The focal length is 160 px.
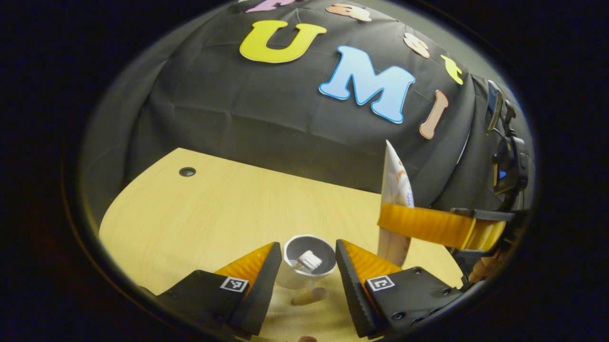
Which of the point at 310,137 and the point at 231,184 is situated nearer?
the point at 231,184

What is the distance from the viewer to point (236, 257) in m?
0.219

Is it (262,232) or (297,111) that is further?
(297,111)

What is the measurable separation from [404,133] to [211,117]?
826 mm

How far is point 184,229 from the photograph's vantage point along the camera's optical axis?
21.4 cm

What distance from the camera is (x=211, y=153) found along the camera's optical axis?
510 millimetres

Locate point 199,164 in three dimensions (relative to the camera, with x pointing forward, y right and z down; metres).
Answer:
(0.433, -0.369, -0.042)

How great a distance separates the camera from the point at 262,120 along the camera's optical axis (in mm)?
491

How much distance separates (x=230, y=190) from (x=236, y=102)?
34.7 cm

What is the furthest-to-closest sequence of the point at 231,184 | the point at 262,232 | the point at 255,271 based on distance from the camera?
the point at 231,184, the point at 262,232, the point at 255,271

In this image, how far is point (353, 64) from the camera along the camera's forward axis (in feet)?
1.317

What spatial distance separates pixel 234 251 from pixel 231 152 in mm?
420

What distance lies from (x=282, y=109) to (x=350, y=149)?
320mm

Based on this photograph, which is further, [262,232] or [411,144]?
[411,144]

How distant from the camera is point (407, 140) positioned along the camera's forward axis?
60.3cm

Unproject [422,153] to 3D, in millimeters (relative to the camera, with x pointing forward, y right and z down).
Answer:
(590, 581, -123)

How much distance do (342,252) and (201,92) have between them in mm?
654

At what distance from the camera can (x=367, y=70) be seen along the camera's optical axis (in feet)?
1.355

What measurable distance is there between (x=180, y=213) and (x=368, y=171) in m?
0.707

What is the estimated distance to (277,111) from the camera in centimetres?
48.5

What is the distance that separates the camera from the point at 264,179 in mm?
503

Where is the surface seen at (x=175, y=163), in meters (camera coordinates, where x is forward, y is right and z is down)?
(0.378, -0.447, -0.047)

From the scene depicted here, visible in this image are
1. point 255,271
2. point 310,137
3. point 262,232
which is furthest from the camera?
point 310,137
